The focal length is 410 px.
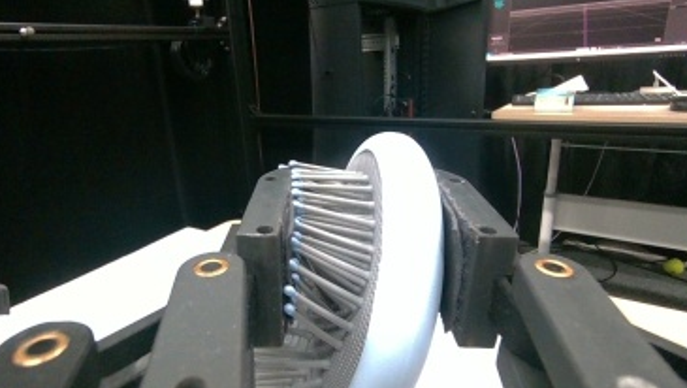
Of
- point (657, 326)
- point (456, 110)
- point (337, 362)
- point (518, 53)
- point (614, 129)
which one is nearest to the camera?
point (337, 362)

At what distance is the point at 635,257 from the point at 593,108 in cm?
94.3

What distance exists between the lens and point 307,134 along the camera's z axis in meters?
1.478

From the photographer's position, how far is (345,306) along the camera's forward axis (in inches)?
3.55

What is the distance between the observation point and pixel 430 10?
1827mm

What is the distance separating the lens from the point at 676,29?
1.253 metres

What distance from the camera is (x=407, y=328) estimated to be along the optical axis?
3.10 inches

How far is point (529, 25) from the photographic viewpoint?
1410 millimetres

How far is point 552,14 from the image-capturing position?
4.498 ft

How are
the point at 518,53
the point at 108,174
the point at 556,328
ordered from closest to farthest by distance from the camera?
the point at 556,328, the point at 108,174, the point at 518,53

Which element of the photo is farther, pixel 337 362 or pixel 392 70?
pixel 392 70

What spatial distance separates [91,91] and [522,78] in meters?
1.560

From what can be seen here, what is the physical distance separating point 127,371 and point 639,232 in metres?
1.803

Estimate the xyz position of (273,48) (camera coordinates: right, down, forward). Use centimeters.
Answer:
(-25.3, -52.7, 146.4)

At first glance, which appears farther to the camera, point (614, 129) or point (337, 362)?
point (614, 129)

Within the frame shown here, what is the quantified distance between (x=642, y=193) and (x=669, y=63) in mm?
508

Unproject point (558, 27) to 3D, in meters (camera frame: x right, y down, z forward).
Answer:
(0.710, -0.553, 1.375)

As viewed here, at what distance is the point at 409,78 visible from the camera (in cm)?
204.0

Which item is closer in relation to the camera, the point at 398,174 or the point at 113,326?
the point at 398,174

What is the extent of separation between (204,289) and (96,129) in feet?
4.478

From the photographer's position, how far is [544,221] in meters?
1.574

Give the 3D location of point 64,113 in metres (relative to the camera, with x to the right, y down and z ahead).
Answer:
(-0.791, -0.227, 1.119)

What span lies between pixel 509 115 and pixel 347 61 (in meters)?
0.694
